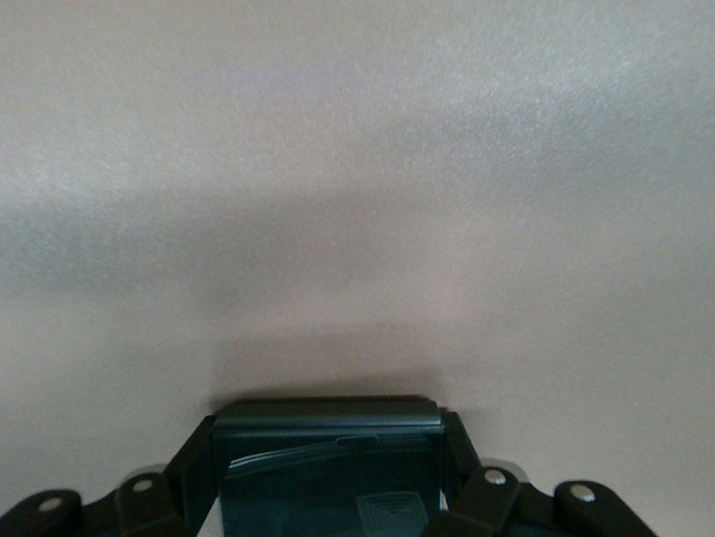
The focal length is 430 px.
farther from camera: point (x=162, y=272) or point (x=40, y=499)?
=> Point (x=162, y=272).
Give me the range from the camera to the phone located at (x=325, y=417). Report lengths in cm.
=> 13.1 cm.
What's the distance to point (x=577, y=305) from the camera position (cm)?
=> 14.0 cm.
is point (x=143, y=63) behind point (x=68, y=383) depth-wise
True or false?
=> False.
Looking at this photo, what's the depth of point (x=593, y=39) (cm)?
=> 12.3 cm.
Camera-to-point (x=98, y=460) range (cm)?
=> 15.0 cm.
Let me check the distance from the phone located at (x=325, y=417) to point (x=593, y=39). Report lengths in cm.
=> 13.6 cm.
